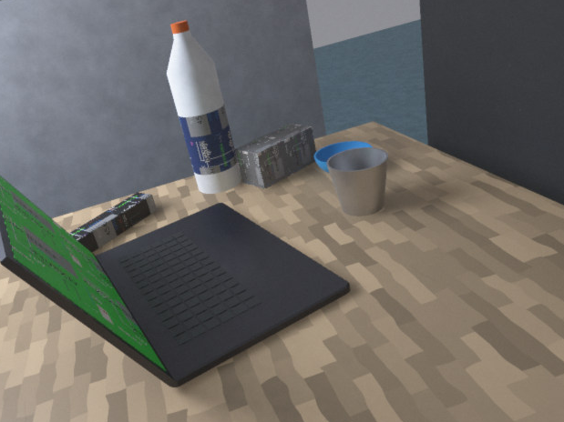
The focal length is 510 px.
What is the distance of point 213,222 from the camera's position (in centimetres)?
83.3

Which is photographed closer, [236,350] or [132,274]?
[236,350]

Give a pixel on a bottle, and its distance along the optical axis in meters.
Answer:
(201, 113), 0.899 meters

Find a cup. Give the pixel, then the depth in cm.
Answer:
(362, 184), 75.3 cm

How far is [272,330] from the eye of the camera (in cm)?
57.4

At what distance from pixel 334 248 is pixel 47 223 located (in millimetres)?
402

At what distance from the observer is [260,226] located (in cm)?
79.0

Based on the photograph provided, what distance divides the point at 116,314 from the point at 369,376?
27.7 cm

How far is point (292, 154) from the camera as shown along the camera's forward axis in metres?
0.970

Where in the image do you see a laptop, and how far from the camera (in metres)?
(166,282), 0.693 metres

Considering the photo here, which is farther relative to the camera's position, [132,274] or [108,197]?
[108,197]

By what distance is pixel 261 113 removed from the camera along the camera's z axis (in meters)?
1.421

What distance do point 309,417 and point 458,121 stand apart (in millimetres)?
826

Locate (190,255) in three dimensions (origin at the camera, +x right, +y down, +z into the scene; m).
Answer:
(-0.136, 0.066, 0.749)

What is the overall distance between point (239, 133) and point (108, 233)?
641 millimetres

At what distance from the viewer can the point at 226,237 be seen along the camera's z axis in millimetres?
777

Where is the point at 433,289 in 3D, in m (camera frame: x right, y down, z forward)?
(0.173, 0.091, 0.604)

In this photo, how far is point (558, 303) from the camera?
1.810 feet

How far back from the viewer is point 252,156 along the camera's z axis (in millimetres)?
926

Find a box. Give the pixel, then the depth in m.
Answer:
(276,155), 0.943 m
